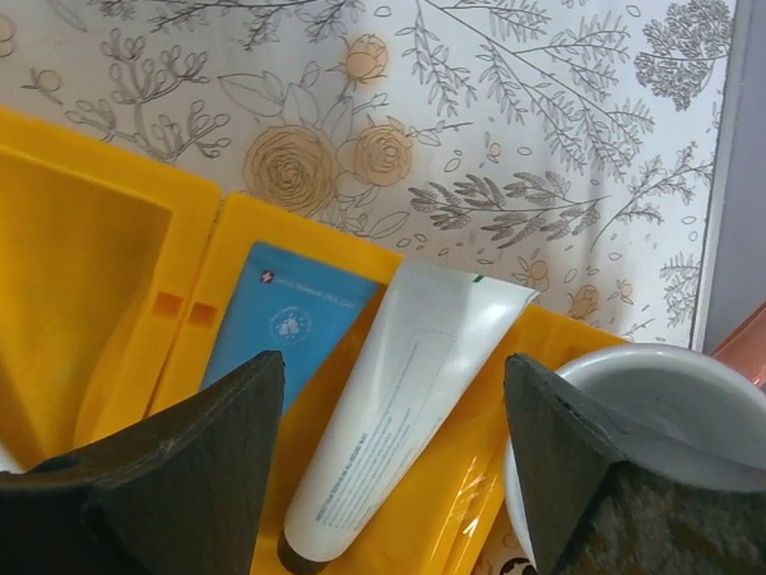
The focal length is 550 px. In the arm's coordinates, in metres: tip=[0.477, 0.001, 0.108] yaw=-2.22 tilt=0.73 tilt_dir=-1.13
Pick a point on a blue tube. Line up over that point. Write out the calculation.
Blue tube: pixel (297, 302)
Going straight down, the gripper lands at: (347, 324)
Error right in the picture ≈ -0.017 m
Error up in the picture ≈ 0.011 m
Picture right, in the arm's axes = (cos(yaw), sin(yaw)) = (cos(-2.22), sin(-2.22)) = (-0.605, -0.797)
Picture up, in the arm's axes = (-sin(yaw), cos(yaw)) = (0.797, -0.605)
Move = error right · picture right + error up · picture up = -0.017 · (-0.605, -0.797) + 0.011 · (0.797, -0.605) = (0.019, 0.007) m
Target = tip + move = (0.477, 0.001) + (0.019, 0.007) = (0.496, 0.008) m
Length of the move = √(0.019² + 0.007²) = 0.02025 m
Lined up to begin with (within 0.02 m)? 0.02025 ≥ 0.02, so no
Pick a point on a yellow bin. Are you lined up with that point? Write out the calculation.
Yellow bin: pixel (46, 258)
Going straight down, the gripper lands at: (347, 324)
Error right in the picture ≈ -0.096 m
Error up in the picture ≈ 0.022 m
Picture right, in the arm's axes = (cos(yaw), sin(yaw)) = (cos(-2.22), sin(-2.22)) = (-0.605, -0.797)
Picture up, in the arm's axes = (-sin(yaw), cos(yaw)) = (0.797, -0.605)
Move = error right · picture right + error up · picture up = -0.096 · (-0.605, -0.797) + 0.022 · (0.797, -0.605) = (0.076, 0.063) m
Target = tip + move = (0.477, 0.001) + (0.076, 0.063) = (0.553, 0.064) m
Length of the move = √(0.076² + 0.063²) = 0.099 m
Lined up (within 0.02 m)? 0.099 ≥ 0.02, so no
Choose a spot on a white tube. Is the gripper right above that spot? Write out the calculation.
White tube: pixel (448, 310)
Going straight down, the gripper lands at: (347, 324)
Error right in the picture ≈ 0.027 m
Error up in the picture ≈ 0.007 m
Picture right, in the arm's axes = (cos(yaw), sin(yaw)) = (cos(-2.22), sin(-2.22)) = (-0.605, -0.797)
Picture up, in the arm's axes = (-sin(yaw), cos(yaw)) = (0.797, -0.605)
Move = error right · picture right + error up · picture up = 0.027 · (-0.605, -0.797) + 0.007 · (0.797, -0.605) = (-0.011, -0.026) m
Target = tip + move = (0.477, 0.001) + (-0.011, -0.026) = (0.466, -0.025) m
Length of the move = √((-0.011)² + (-0.026)²) = 0.028 m
Lined up (within 0.02 m)? 0.028 ≥ 0.02, so no
